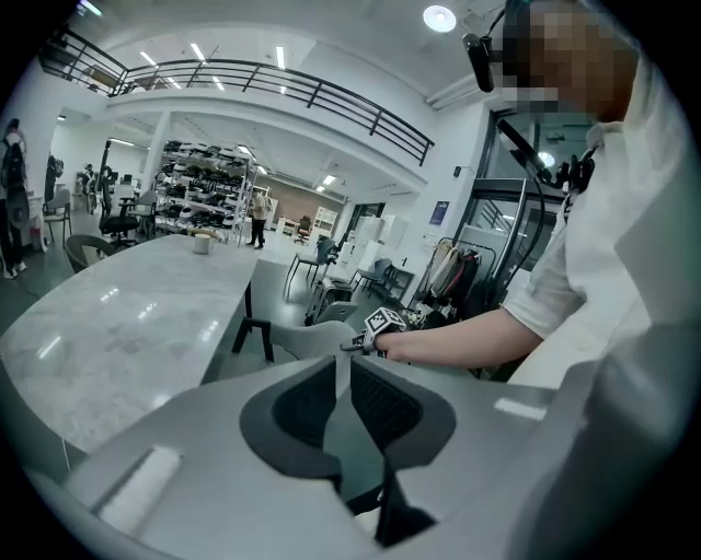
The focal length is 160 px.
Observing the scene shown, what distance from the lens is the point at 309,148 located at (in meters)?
3.023

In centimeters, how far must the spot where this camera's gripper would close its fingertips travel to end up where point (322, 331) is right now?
52.4

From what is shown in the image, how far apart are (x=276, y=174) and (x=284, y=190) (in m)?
0.641

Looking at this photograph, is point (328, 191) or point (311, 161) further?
point (328, 191)

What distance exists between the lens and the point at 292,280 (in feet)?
8.507

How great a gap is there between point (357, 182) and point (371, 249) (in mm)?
2340

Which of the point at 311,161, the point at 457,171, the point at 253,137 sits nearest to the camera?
the point at 457,171

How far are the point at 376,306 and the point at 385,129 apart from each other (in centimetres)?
340.5

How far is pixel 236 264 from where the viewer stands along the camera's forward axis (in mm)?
775

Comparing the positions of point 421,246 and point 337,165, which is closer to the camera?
point 421,246

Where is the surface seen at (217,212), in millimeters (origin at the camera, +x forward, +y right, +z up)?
(2482, -2333, 1196)

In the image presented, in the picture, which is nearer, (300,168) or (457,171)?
(457,171)

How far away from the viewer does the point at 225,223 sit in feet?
8.305

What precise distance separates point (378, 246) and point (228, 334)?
2985mm

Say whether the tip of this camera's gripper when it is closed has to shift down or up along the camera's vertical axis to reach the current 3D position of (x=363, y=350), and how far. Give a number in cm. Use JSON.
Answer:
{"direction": "down", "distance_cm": 16.0}

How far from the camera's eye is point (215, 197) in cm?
233.6

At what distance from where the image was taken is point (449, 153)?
2404mm

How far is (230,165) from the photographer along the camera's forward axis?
6.841ft

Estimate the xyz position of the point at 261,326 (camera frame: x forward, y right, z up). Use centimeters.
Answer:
(63.5, -34.9, -20.3)

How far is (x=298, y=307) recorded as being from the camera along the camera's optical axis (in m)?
1.938

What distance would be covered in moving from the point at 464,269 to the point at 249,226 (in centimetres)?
444.4

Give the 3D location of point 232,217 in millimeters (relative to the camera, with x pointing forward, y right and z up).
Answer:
(2588, -2043, 1110)

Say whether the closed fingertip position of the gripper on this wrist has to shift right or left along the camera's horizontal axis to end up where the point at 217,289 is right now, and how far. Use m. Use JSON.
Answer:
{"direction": "left", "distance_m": 0.487}

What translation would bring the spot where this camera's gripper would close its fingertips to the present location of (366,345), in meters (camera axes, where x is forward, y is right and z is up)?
(0.303, 0.047, -0.122)

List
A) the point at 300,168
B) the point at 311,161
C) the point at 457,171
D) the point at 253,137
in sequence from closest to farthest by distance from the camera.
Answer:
the point at 457,171 → the point at 253,137 → the point at 311,161 → the point at 300,168

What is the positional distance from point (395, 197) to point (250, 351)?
14.889 ft

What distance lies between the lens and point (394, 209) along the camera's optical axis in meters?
4.024
